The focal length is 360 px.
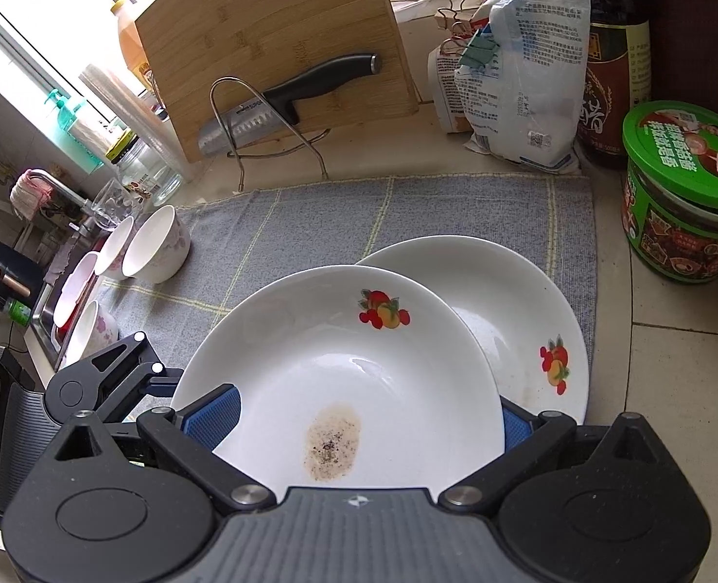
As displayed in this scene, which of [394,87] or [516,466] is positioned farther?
[394,87]

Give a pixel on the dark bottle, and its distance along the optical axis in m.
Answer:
(613, 65), 0.154 m

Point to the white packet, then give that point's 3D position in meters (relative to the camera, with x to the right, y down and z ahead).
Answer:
[521,74], at (0.114, -0.154, 0.203)

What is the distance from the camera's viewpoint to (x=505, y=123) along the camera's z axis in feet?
0.794

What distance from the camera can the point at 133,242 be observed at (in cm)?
44.1

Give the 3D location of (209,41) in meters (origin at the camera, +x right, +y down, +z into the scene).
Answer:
(-0.170, -0.289, 0.316)

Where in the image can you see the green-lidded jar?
(688, 191)

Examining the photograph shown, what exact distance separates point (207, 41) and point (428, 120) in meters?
0.273

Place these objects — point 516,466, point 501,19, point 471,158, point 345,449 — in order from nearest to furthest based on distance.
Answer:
point 516,466, point 345,449, point 501,19, point 471,158

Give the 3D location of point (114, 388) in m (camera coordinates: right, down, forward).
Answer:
(-0.152, 0.059, 0.182)

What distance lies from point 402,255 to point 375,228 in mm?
80

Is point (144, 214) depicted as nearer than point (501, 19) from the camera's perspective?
No

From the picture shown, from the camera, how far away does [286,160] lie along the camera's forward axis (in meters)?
0.440

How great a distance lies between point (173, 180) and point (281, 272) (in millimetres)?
418

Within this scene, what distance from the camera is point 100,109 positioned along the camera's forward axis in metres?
0.721

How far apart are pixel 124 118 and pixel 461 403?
0.628 meters

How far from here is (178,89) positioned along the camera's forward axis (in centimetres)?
38.4

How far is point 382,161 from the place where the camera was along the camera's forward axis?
352 millimetres

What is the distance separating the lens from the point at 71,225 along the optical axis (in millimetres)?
736

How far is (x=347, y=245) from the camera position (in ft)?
1.022
